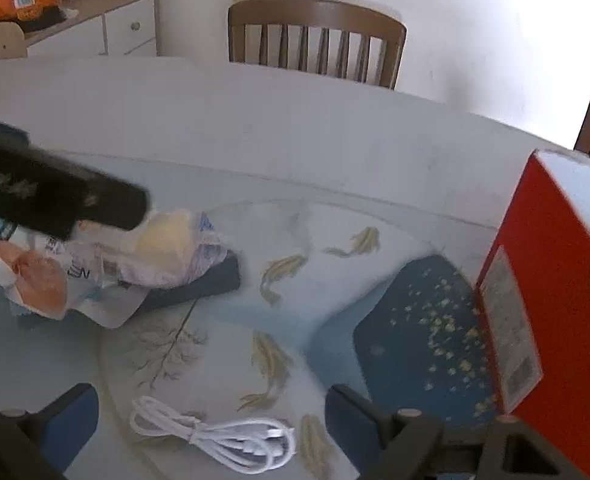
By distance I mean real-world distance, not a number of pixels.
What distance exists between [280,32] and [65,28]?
1.832ft

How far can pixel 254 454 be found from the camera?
18.8 cm

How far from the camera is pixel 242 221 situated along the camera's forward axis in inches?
12.94

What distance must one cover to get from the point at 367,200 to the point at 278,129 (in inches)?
5.49

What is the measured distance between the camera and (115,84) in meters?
0.531

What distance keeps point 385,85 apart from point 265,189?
3.015 feet

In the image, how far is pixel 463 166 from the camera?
0.455m

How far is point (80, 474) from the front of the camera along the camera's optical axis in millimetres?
167

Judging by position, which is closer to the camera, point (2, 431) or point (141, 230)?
point (2, 431)

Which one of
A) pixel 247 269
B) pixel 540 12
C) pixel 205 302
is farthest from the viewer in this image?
pixel 540 12

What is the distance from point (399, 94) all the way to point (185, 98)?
291mm

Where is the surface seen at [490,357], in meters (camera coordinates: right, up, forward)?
(0.125, -0.069, 0.257)

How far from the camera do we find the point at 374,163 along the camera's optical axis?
0.427 m

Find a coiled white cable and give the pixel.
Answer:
[218, 436]

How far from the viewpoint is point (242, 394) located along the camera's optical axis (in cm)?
21.7

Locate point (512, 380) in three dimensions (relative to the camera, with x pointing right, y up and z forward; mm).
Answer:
(125, -73, 223)

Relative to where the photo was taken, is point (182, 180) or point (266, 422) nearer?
point (266, 422)

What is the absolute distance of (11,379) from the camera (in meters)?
0.196
